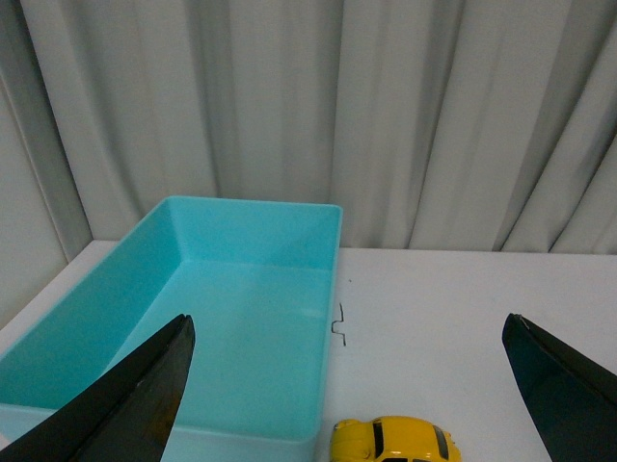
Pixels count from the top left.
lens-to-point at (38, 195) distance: 0.496 metres
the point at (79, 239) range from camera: 0.583 metres
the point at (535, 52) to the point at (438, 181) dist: 0.181 metres
